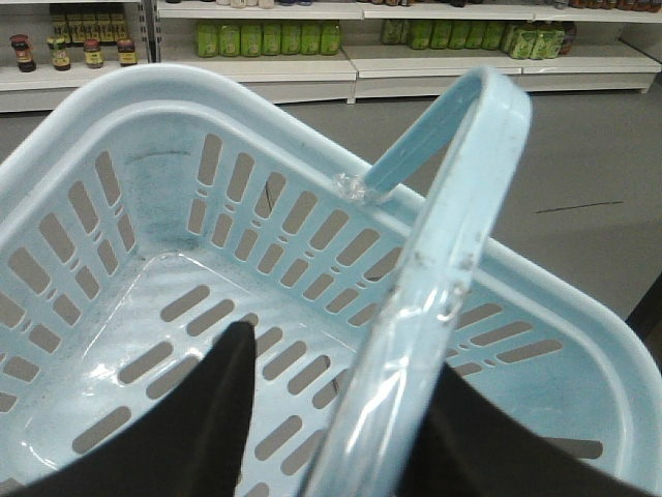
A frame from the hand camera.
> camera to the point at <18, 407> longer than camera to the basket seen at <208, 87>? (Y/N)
Y
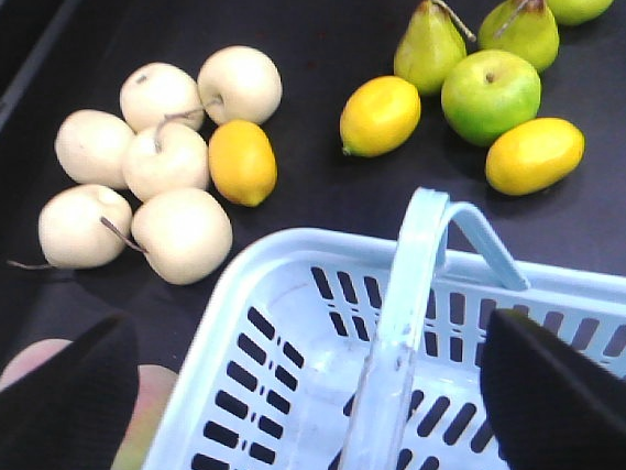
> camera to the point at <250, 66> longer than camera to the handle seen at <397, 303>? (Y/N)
Y
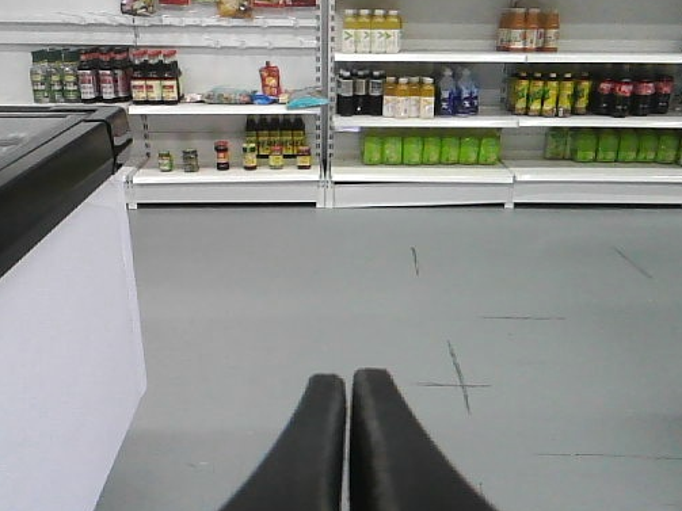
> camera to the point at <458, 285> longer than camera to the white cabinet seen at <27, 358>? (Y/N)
Y
